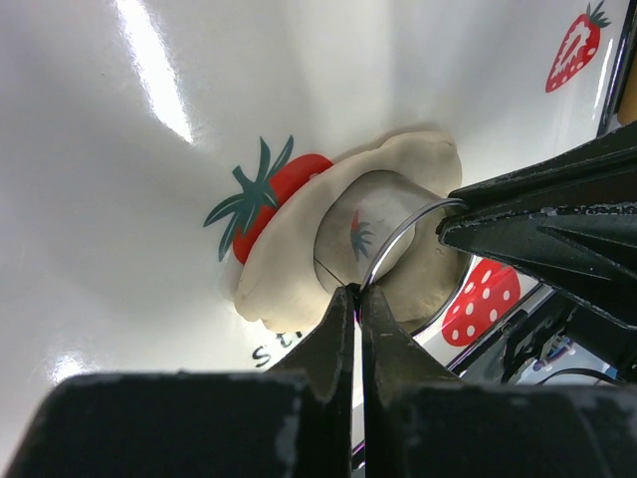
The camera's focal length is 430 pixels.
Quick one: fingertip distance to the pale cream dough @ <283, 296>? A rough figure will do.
3cm
